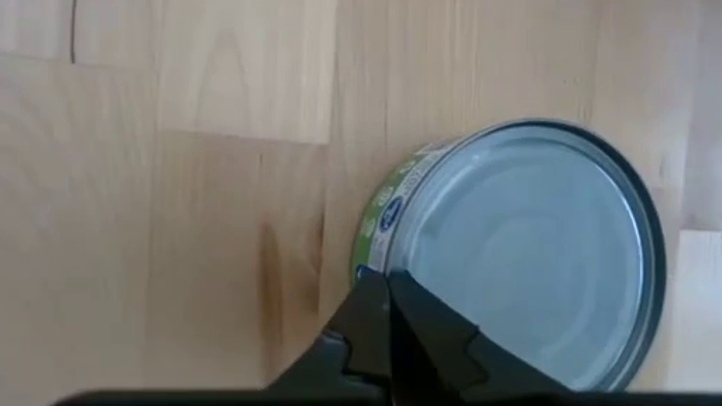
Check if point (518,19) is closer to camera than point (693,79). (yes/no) Yes.
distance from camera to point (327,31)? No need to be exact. The depth is 13 centimeters.
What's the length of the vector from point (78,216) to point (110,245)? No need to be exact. About 1 centimeter apart.
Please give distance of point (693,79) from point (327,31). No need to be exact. About 14 centimeters, straight-line.
